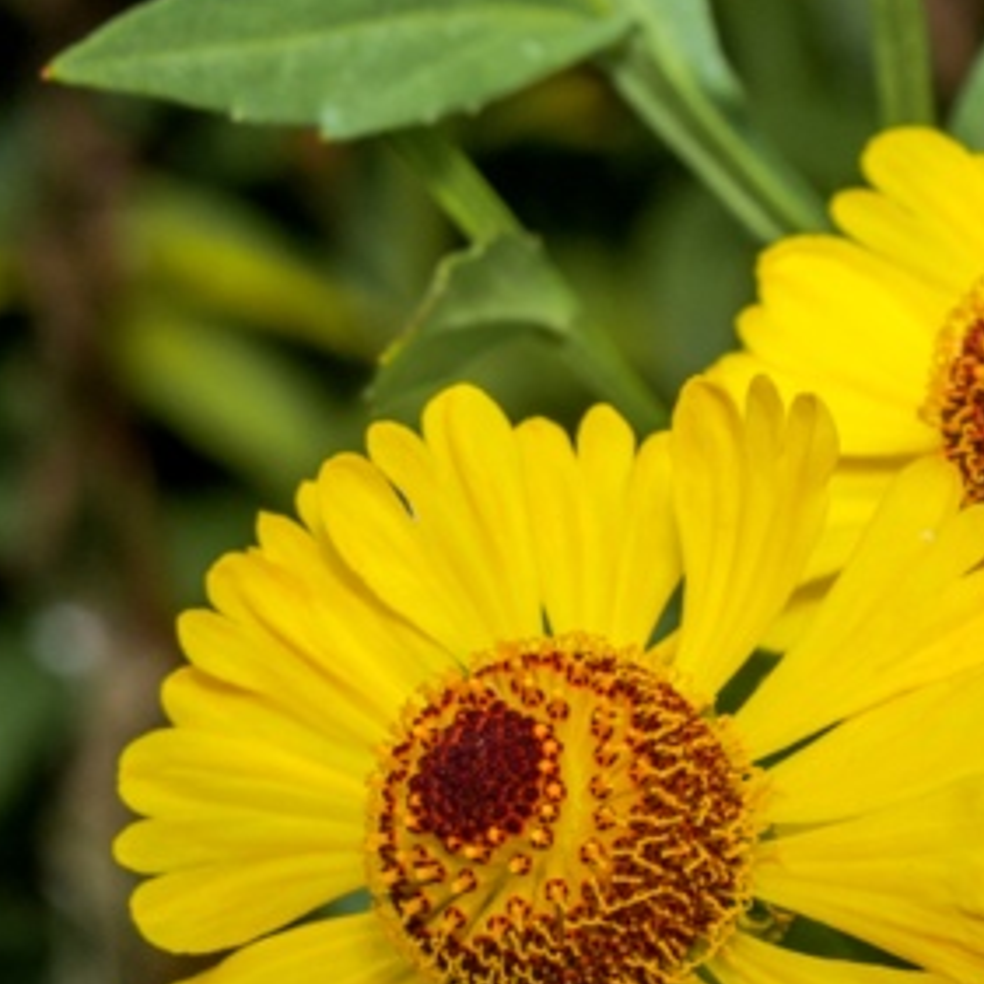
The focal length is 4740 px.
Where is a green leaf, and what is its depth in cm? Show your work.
Location: (348, 29)
Edge pixels: (54, 64), (621, 22)
Size in pixels = sqrt((621 - 54)**2 + (64 - 22)**2) = 569 px
Real size ~ 2.8 cm
Depth = focal length * real size / size in pixels = 4740 * 2.8 / 569 = 23.3 cm
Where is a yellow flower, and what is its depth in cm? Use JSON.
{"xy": [590, 884], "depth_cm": 21.9}
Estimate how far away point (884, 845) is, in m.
0.217
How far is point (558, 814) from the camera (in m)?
0.220
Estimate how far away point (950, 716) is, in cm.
21.6
